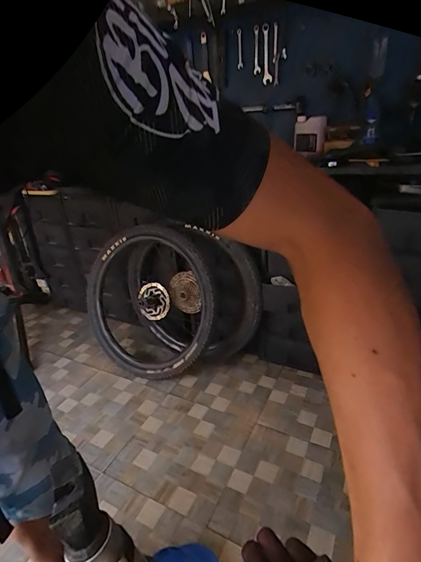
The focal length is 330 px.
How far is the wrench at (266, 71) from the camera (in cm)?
140.3
